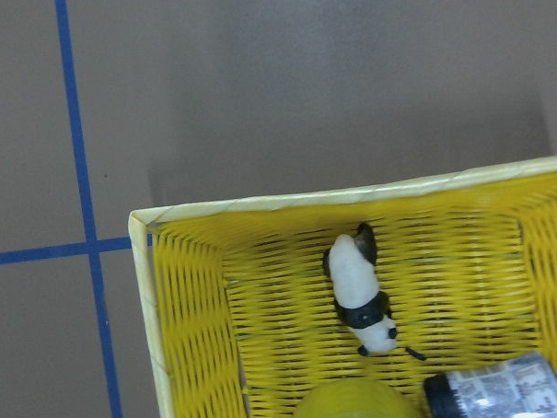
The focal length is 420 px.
Q: please estimate depth for the spot at pixel <17, 252>
Measure in centimetres. No need to be exact.
A: Approx. 31 centimeters.
Q: How far does the spot at pixel <126, 51> lie from the point of view of this shot (centimetres)? No need to be exact.
A: Approx. 29 centimeters.
Q: What's the depth to the spot at pixel <98, 235> (centimetres)? No need to be exact.
A: Approx. 30 centimeters.
Q: From where this photo was taken, how far away is the spot at pixel <417, 47> (centimetres)? No need to be exact.
A: Approx. 26 centimeters.
Q: Depth to the spot at pixel <307, 374>, please. Measure in centimetres. No need to be exact.
A: Approx. 30 centimeters.
Q: Camera distance of the spot at pixel <112, 158> (centimetres)? No need to be exact.
A: Approx. 29 centimeters.
Q: What depth does the camera see the spot at pixel <140, 379> at (centimetres)? No need to be exact.
A: Approx. 31 centimeters.
